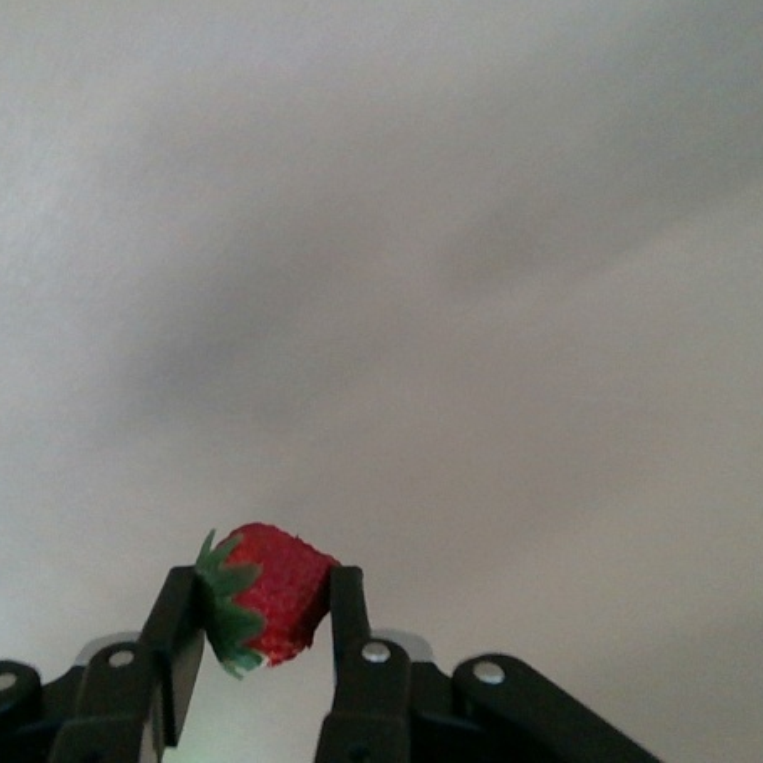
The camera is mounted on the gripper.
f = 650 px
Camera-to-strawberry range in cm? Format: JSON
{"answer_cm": 13.9}
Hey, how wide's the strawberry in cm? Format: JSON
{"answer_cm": 2.9}
